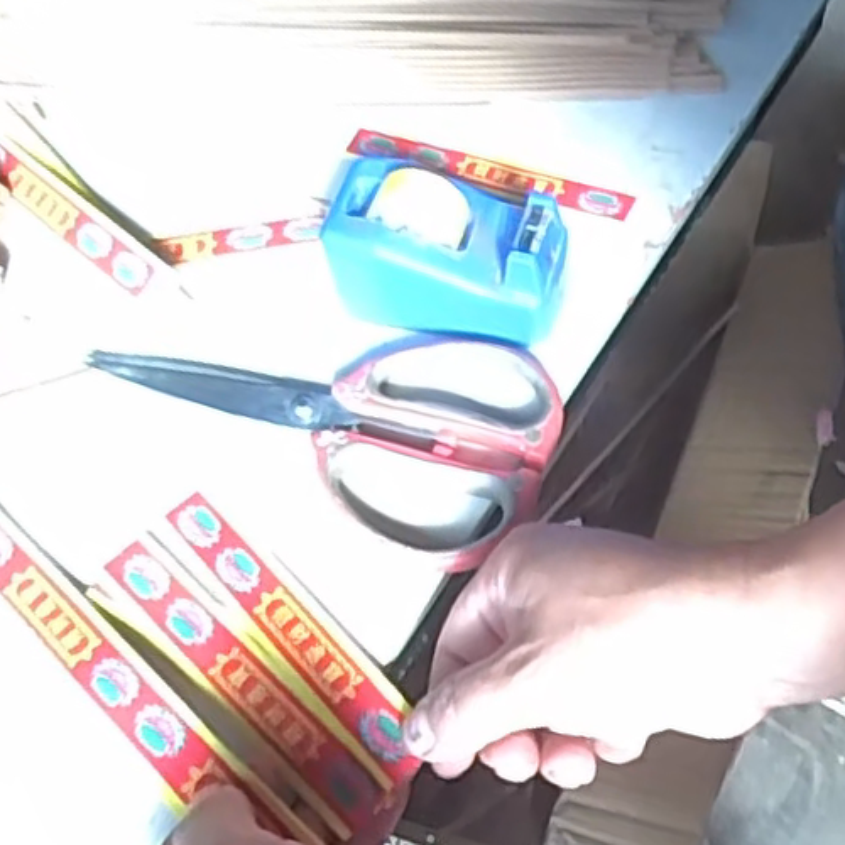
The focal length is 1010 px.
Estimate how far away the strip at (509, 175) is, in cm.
49.5
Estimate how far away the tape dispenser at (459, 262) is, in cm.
43.6
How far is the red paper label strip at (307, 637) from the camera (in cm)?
38.1
